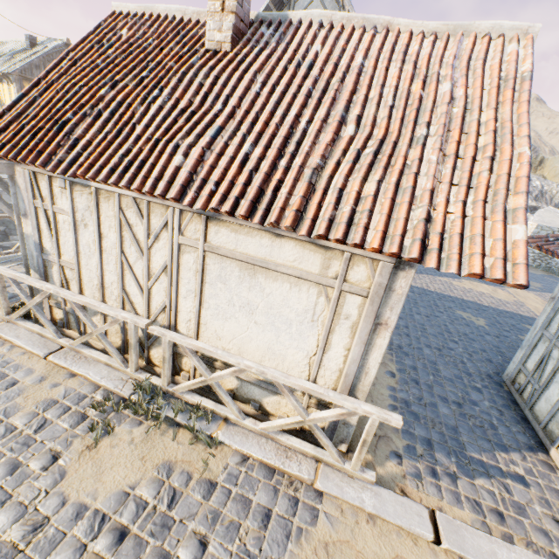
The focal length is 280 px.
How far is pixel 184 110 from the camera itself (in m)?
4.16

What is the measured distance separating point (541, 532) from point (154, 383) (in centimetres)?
545

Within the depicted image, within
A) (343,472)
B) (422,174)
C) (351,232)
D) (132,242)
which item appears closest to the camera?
(351,232)

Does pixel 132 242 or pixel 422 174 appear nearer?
pixel 422 174

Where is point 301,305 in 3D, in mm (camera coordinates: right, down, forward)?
(275, 318, 3453)

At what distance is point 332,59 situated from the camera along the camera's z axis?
439 cm

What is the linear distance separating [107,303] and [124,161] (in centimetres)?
226

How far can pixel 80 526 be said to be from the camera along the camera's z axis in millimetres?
2752

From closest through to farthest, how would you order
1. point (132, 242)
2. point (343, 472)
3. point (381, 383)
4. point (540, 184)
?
point (343, 472), point (132, 242), point (381, 383), point (540, 184)

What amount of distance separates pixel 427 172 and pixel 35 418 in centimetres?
577

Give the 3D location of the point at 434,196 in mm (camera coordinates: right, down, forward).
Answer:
(1701, -906, 3066)

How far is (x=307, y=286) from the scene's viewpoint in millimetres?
3352

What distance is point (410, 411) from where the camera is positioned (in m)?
4.96

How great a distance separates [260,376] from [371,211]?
2671 mm

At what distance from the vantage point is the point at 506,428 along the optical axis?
500cm

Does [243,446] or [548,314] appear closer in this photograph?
[243,446]

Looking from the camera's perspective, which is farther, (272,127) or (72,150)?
(72,150)

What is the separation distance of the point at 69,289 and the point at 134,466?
3129 mm

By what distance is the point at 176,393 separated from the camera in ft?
13.7

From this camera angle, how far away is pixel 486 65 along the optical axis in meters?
3.95

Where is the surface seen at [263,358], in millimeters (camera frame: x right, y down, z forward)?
(-225, 1103, 3900)

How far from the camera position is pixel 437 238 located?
9.22 feet

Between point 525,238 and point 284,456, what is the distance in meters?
3.73
